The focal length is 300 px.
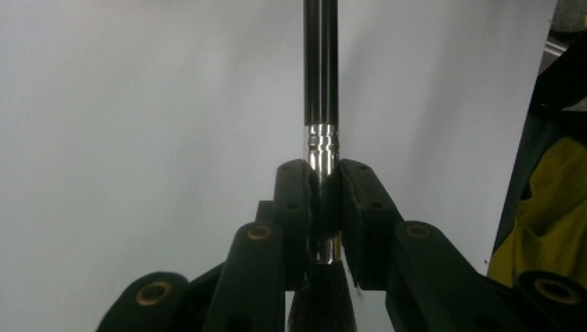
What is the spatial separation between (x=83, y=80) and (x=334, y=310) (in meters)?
0.20

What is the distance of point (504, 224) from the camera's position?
10.03 inches

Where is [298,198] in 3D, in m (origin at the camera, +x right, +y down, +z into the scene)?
(0.001, 0.008, 0.077)

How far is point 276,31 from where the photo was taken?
20.9 centimetres

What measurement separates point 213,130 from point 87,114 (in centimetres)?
7.7

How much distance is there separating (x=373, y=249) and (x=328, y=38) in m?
0.06

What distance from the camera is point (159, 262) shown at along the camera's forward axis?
0.17m

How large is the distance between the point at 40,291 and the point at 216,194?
4.00 inches

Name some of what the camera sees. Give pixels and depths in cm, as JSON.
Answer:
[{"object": "silver ferrule", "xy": [321, 141], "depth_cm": 8.4}]

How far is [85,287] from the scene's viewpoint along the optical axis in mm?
158

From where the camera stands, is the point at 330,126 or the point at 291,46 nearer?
the point at 330,126

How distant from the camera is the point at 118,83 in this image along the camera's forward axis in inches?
7.43

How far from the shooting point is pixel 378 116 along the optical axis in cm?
20.1

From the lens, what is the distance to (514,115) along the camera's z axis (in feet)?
0.69

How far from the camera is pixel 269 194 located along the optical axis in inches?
7.10

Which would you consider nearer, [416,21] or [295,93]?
[295,93]

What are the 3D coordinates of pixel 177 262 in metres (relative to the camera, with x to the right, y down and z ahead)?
(-0.064, 0.053, 0.166)

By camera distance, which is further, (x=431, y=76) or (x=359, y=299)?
(x=431, y=76)
